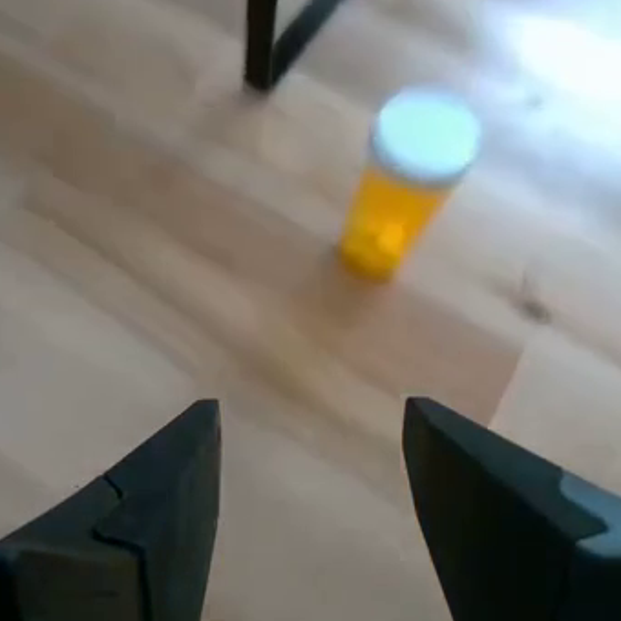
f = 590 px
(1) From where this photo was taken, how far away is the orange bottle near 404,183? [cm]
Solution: 14.5
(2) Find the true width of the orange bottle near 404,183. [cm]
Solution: 2.3
